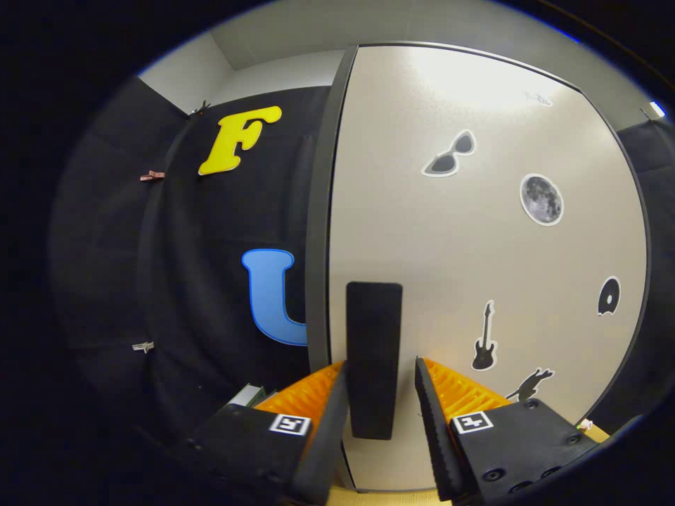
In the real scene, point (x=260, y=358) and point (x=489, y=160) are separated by twenty-nine inches, point to point.
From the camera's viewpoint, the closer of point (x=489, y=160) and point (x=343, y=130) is point (x=489, y=160).
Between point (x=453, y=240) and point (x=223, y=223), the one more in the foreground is point (x=453, y=240).
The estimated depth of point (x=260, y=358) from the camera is twenty-four inches.
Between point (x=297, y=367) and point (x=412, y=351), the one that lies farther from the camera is point (x=297, y=367).
